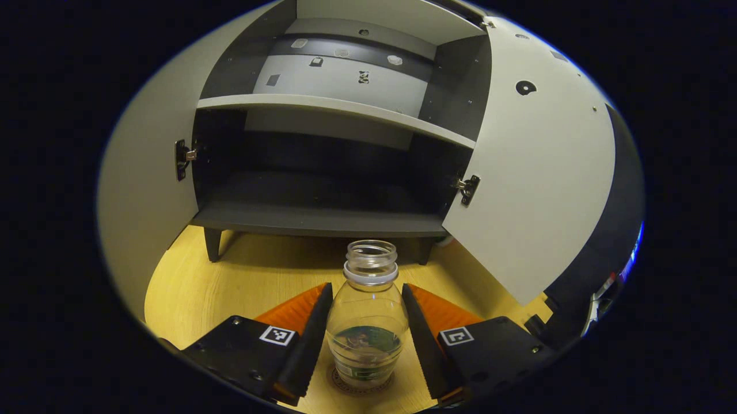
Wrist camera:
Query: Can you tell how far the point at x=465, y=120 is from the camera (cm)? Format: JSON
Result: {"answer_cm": 29.8}
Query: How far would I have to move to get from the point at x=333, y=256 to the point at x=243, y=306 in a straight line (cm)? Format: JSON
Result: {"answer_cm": 21.7}
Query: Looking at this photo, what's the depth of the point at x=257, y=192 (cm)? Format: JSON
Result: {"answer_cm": 30.4}
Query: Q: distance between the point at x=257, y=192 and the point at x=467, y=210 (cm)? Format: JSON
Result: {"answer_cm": 37.9}
